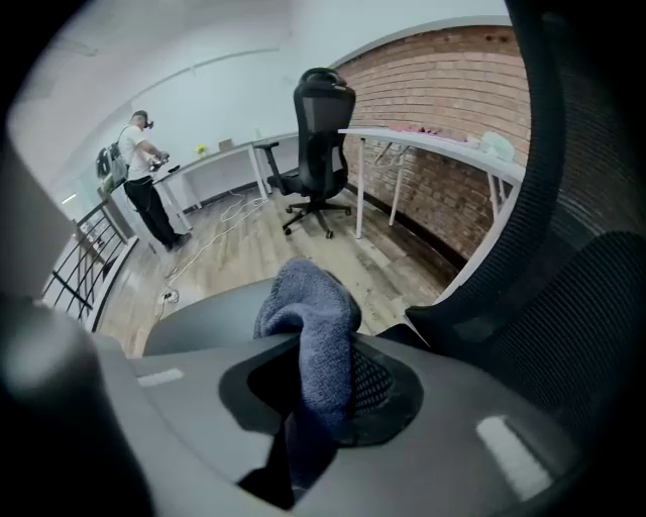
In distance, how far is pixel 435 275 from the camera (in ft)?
2.826

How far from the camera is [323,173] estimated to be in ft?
2.925

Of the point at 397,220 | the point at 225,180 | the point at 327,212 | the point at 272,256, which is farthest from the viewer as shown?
the point at 225,180

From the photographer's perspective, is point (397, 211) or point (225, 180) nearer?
point (397, 211)

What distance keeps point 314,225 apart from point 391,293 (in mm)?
850

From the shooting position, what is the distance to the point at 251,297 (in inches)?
5.36

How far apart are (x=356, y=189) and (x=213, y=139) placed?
2.131 metres

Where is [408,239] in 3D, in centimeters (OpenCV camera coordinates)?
(63.0, -15.4, 110.0)

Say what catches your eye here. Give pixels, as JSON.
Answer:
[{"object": "blue-grey terry cloth", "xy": [308, 304]}]

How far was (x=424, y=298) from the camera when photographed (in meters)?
0.770

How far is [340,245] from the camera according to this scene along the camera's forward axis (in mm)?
1117

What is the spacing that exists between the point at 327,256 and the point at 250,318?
94.0 cm

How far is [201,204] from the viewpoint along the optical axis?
2.040 metres

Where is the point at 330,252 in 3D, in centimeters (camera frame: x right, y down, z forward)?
(2.4, -4.7, 107.7)

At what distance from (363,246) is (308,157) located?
0.701 m

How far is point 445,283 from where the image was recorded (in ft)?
2.669

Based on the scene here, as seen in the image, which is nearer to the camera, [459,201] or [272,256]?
[459,201]

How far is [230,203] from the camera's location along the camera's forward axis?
193.5cm
